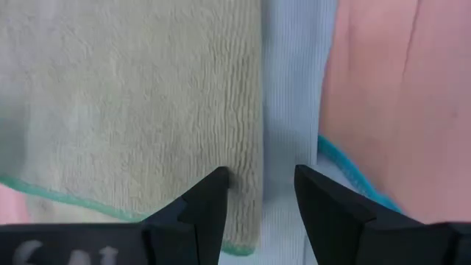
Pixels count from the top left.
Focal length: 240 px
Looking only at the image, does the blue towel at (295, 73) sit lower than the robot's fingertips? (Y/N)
N
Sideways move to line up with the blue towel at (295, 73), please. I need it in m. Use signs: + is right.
0.017
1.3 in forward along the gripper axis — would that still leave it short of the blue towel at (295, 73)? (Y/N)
N
